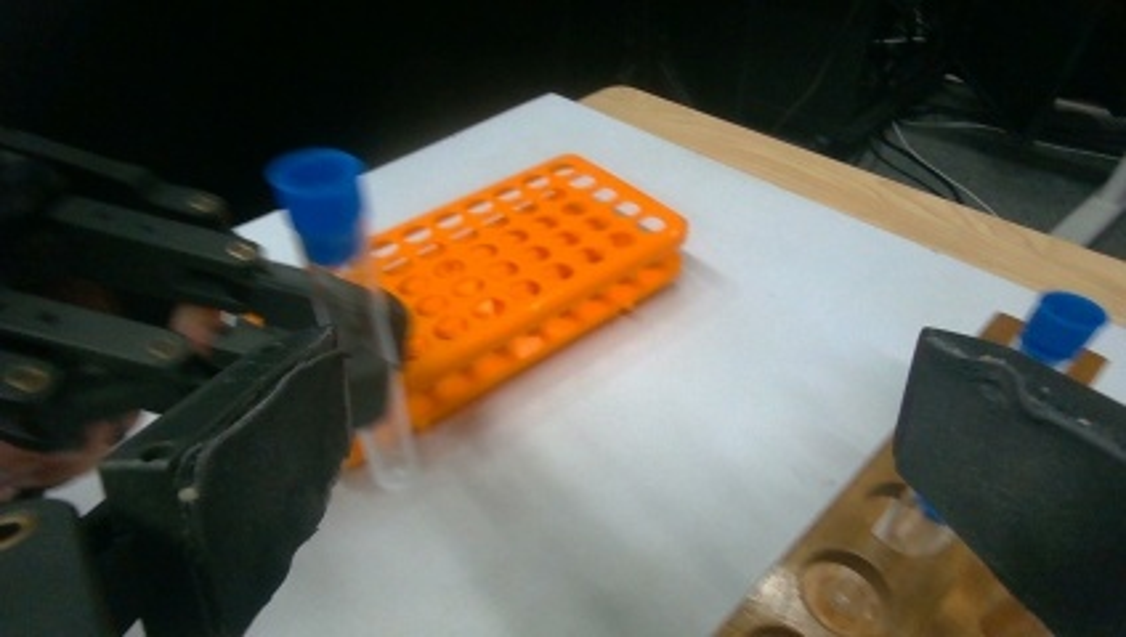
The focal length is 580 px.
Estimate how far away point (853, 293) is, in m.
0.36
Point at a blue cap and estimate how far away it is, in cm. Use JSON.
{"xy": [314, 173], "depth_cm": 11.0}
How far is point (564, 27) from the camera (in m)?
1.39
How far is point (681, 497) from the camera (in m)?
0.27
